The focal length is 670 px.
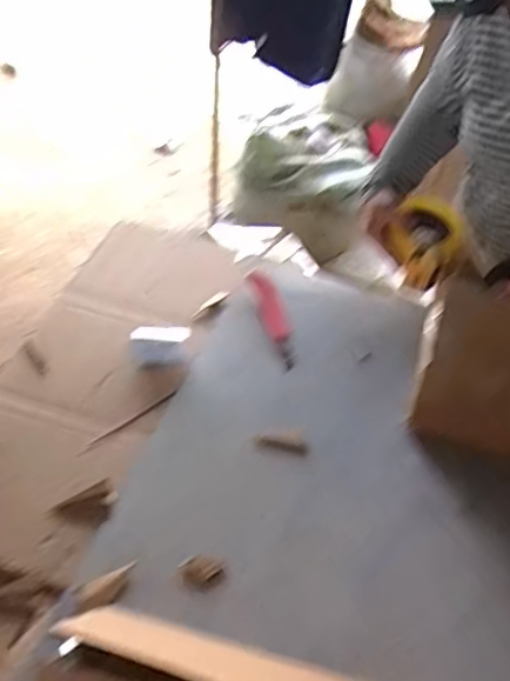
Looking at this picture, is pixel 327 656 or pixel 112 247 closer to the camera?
pixel 327 656

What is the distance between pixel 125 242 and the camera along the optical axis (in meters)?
1.111

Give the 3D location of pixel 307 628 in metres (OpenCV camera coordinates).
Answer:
(0.059, 0.322, 0.760)

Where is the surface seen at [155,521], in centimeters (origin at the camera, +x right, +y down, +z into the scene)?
(-11.8, 21.6, 81.2)

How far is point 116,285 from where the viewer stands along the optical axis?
1.070 metres

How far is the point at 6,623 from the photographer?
2.459 feet

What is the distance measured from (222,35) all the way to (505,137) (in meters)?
0.956

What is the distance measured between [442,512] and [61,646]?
47.7cm

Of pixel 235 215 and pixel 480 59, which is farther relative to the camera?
pixel 235 215

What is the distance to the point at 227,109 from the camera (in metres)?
2.598

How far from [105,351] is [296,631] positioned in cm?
46.1

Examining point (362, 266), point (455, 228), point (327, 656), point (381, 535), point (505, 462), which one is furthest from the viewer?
point (362, 266)

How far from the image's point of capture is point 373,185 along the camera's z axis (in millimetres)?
1125

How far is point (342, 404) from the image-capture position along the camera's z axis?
955mm

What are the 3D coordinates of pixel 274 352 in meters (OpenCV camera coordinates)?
(0.029, 0.017, 0.998)

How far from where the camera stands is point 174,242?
114.9 cm

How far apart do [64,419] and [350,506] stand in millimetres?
395

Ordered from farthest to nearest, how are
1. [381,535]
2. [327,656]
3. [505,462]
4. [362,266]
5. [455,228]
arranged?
[362,266] → [455,228] → [505,462] → [381,535] → [327,656]

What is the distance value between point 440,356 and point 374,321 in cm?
16.2

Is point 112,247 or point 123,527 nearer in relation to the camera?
point 123,527

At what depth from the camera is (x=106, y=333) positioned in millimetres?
1002

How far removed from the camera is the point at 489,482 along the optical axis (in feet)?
2.941

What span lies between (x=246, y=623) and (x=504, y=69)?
808 mm
